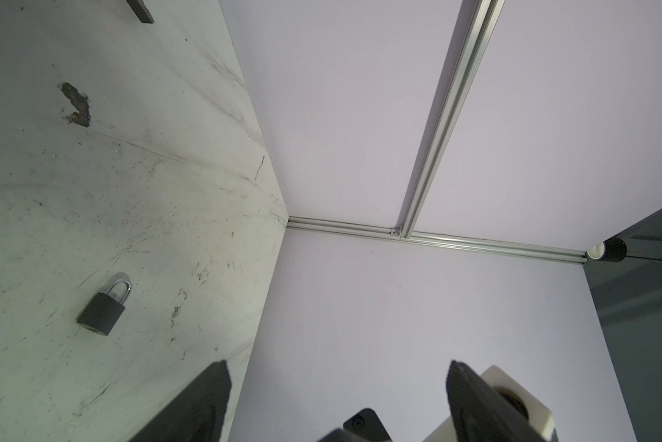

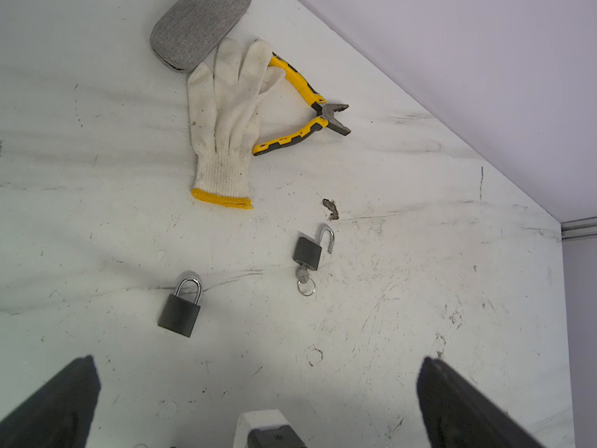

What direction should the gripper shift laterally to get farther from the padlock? Right.
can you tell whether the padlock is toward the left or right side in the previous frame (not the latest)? Left.
